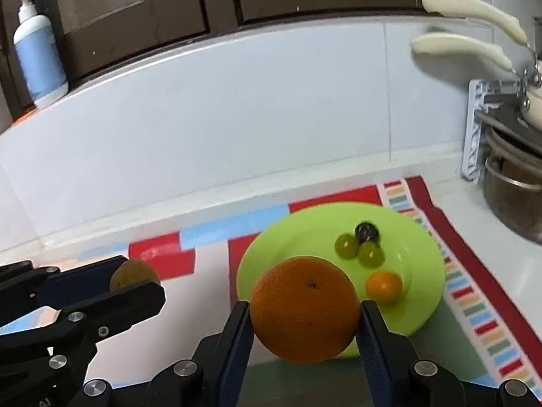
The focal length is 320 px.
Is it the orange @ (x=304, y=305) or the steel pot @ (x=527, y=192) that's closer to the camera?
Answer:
orange
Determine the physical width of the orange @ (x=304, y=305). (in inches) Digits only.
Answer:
1.6
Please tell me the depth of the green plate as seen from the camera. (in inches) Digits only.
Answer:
15.5
